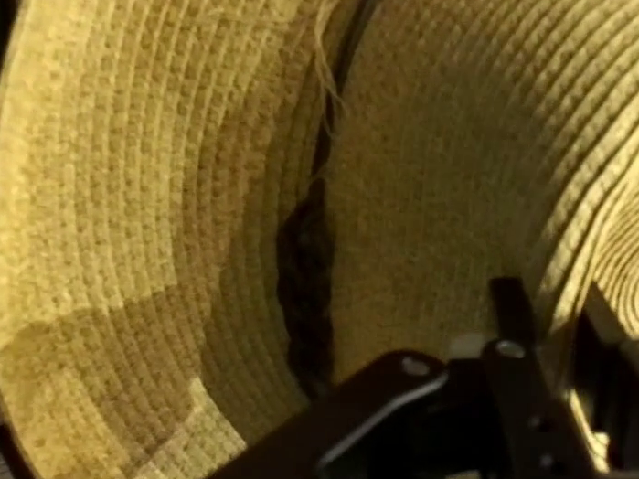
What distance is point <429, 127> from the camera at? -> 17.2 centimetres
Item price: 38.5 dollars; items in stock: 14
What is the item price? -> The item price is 38.5 dollars.
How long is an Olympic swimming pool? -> 50 metres
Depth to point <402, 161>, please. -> 17.9 centimetres
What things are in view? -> A straw hat and a black gripper
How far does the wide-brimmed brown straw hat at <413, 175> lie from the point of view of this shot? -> 17.6 centimetres
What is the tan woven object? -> It is a straw hat with a wide brim.
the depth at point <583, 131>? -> 14.2 centimetres
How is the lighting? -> The lighting is dim and yellowish, with dark shadows across the scene.
